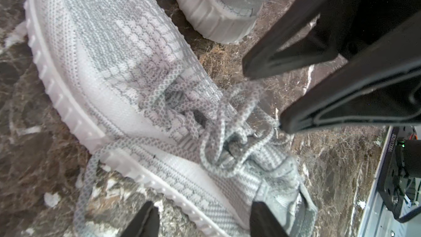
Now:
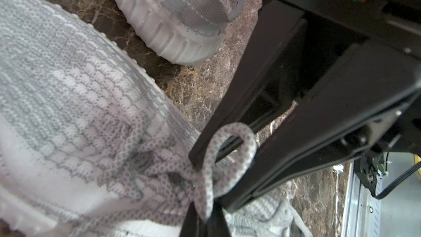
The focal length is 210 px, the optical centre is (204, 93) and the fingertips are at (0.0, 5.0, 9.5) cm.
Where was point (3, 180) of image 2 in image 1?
[74, 89]
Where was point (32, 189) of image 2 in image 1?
[92, 99]
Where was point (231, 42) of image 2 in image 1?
[261, 33]
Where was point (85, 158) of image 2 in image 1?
[132, 86]
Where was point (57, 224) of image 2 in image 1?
[104, 135]
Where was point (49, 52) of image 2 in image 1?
[115, 5]
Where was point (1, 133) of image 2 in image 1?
[79, 52]
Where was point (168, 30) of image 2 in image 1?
[207, 5]
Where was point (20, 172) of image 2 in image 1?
[87, 83]
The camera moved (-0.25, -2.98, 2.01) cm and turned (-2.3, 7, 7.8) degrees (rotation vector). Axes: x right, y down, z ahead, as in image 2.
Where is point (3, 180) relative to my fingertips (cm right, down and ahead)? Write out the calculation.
In image 1: (74, 89)
Lens distortion: small
With the camera's turn undone = (74, 89) rotated by (2.3, -7, -7.8) degrees = (36, 101)
Shift in y = 101 - 180 = -79 px
Pixels from centre = 101 - 93 = 8 px
Depth = (focal length × move down - pixels from centre × move ahead) / shift = (210 × (-2.98) - 8 × 2.01) / (-79) = (-625.8 - 16.08) / (-79) = -641.88 / (-79) = 8.1 cm
Right of the camera ≈ -7.8 cm
Down from the camera ≈ 3.2 cm
From the fingertips = (right, down, depth) - fingertips = (-7.8, 3.2, 8.1) - (0.0, 5.0, 9.5) = (-7.8, -1.8, -1.4) cm
Between the fingers? no
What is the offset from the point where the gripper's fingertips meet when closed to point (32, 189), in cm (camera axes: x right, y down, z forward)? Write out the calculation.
In image 1: (92, 99)
Lens distortion: small
With the camera's turn undone = (92, 99) rotated by (2.3, -7, -7.8) degrees = (58, 109)
Shift in y = 109 - 189 = -80 px
Pixels from centre = 109 - 93 = 16 px
Depth = (focal length × move down - pixels from centre × move ahead) / shift = (210 × (-2.98) - 16 × 2.01) / (-80) = (-625.8 - 32.16) / (-80) = -657.96 / (-80) = 8.2 cm
Right of the camera ≈ -6.8 cm
Down from the camera ≈ 3.5 cm
From the fingertips = (right, down, depth) - fingertips = (-6.8, 3.5, 8.2) - (0.0, 5.0, 9.5) = (-6.8, -1.5, -1.3) cm
Between the fingers? no
